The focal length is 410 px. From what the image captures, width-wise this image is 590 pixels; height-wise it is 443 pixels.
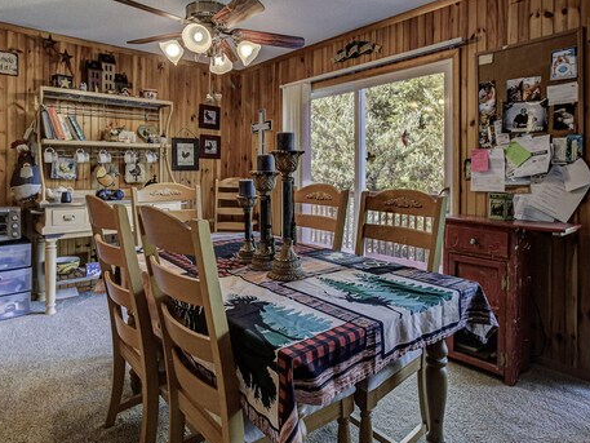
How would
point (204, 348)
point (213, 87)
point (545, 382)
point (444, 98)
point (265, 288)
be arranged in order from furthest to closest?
point (213, 87) > point (444, 98) > point (545, 382) > point (265, 288) > point (204, 348)

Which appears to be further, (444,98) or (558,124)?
(444,98)

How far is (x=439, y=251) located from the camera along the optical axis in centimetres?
175

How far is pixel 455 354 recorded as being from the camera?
252cm

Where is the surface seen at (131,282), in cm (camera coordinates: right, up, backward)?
(-54, -20, -136)

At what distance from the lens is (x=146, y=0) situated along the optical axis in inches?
112

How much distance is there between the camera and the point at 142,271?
1.42 meters

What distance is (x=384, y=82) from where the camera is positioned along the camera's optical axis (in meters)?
3.30

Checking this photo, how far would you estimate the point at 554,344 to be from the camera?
2.44 metres

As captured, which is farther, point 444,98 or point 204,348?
point 444,98

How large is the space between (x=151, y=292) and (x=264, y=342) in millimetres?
551

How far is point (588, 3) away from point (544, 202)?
1105 millimetres

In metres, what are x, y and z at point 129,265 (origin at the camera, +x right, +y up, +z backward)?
(-0.55, -0.14, -1.36)

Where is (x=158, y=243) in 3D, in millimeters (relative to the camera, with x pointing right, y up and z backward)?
(-381, -60, -1142)

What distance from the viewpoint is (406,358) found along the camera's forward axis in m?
1.54

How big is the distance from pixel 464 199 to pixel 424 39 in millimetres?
1216

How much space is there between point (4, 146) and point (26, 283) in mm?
1222

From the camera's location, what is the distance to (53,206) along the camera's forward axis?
3.28 m

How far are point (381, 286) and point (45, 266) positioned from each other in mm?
2950

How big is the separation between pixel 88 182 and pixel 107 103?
797mm

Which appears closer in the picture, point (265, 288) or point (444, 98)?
point (265, 288)

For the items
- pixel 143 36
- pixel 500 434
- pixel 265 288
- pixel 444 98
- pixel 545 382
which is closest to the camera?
pixel 265 288

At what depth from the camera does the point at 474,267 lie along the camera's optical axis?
238cm
